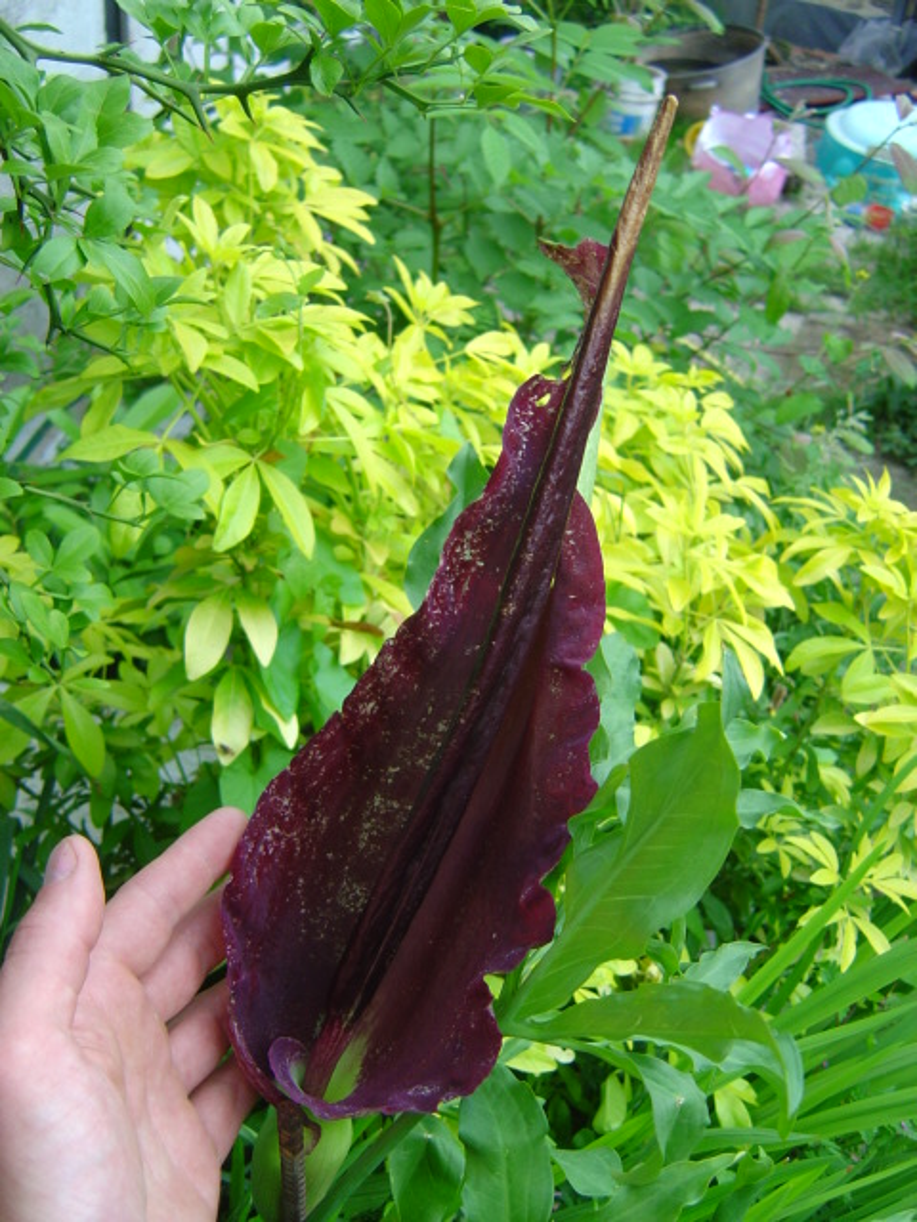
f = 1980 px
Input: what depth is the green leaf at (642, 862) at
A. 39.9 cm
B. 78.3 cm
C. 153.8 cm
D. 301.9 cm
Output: B.
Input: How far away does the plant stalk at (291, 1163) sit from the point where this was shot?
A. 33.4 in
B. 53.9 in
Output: A.
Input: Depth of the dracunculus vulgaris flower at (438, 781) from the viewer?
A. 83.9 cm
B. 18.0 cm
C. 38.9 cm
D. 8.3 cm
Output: A.
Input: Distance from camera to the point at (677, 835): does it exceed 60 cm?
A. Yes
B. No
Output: A.
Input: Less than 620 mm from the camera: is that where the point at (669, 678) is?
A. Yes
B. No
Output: B.
